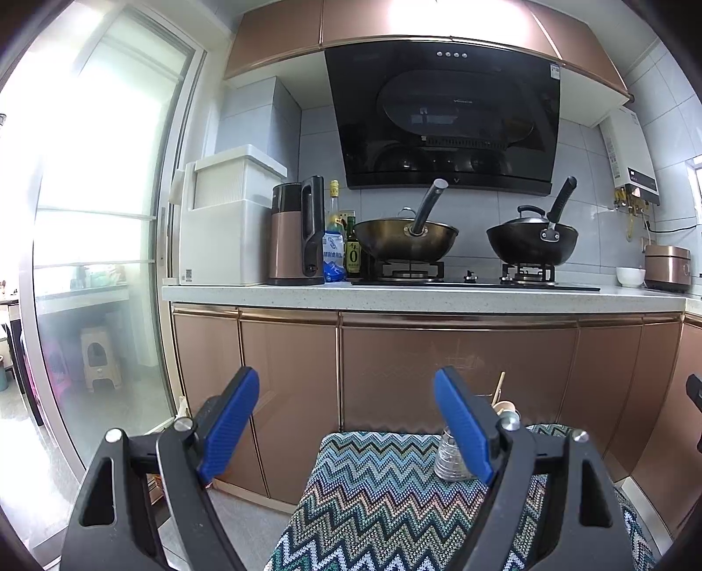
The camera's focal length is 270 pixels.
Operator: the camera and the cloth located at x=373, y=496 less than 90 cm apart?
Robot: yes
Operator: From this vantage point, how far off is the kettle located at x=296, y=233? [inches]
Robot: 24.5 in
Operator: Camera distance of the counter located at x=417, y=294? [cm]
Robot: 52.1 cm
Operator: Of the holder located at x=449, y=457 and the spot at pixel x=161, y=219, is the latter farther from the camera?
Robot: yes
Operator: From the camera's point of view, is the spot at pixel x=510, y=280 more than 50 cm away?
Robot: yes
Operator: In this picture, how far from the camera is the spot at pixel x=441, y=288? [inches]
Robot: 21.3 in
